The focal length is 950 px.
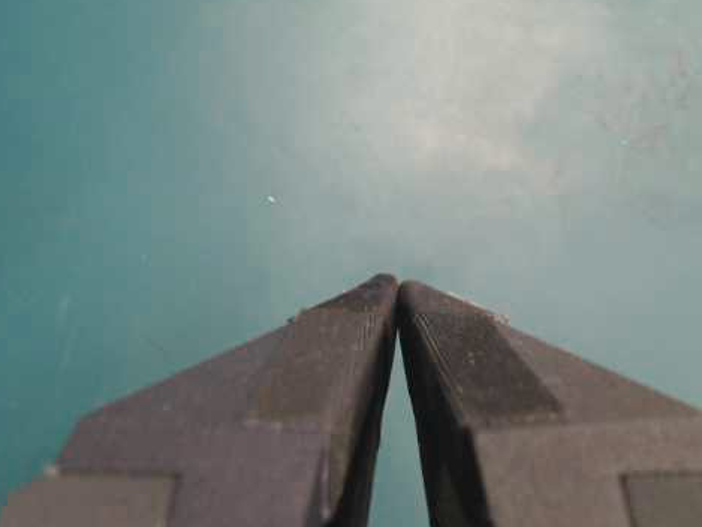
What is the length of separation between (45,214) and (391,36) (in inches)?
3.80

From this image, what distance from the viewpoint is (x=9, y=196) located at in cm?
21.8

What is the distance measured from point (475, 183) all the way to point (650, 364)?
60mm

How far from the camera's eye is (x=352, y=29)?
244mm

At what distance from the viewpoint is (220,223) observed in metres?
0.220

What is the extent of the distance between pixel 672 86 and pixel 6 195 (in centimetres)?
16.6

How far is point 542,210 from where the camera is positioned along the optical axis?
0.751 ft

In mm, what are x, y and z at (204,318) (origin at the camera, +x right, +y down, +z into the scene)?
(-32, 12, 207)

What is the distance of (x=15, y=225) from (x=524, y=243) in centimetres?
11.7

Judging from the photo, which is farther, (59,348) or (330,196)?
(330,196)

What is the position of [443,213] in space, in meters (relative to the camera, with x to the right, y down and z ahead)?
(0.022, -0.012, 0.227)

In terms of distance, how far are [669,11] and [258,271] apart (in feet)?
0.422

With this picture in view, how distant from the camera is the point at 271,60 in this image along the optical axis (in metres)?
0.238

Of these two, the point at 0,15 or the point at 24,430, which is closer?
the point at 24,430

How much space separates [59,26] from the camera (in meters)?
0.229

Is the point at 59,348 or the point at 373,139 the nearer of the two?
the point at 59,348

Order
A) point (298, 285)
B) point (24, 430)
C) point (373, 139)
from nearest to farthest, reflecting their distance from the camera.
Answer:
point (24, 430) → point (298, 285) → point (373, 139)

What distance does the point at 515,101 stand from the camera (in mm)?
241

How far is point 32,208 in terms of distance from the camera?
0.218 m

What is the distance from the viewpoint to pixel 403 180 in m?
0.230

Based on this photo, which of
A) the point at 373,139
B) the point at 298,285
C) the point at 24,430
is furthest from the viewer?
the point at 373,139

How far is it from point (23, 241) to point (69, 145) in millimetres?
26

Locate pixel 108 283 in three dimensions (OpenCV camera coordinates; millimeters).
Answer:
(-53, 4, 210)
